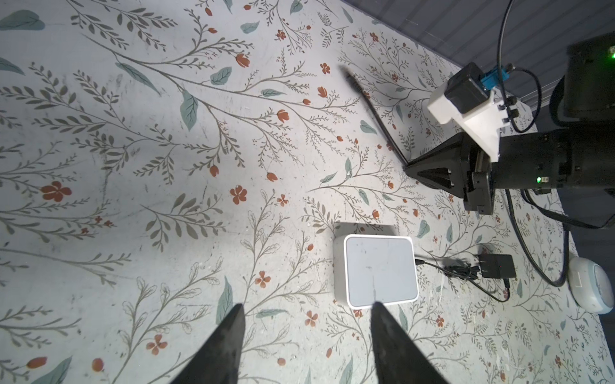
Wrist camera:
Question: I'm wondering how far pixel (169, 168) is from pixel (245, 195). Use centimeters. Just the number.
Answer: 6.9

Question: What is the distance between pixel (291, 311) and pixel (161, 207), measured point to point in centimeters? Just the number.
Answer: 14.7

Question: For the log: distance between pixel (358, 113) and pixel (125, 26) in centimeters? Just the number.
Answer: 27.3

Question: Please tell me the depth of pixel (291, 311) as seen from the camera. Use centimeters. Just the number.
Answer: 20.9

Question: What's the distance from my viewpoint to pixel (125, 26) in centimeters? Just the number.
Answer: 20.3

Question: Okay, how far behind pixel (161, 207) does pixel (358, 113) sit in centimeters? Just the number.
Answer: 13.2

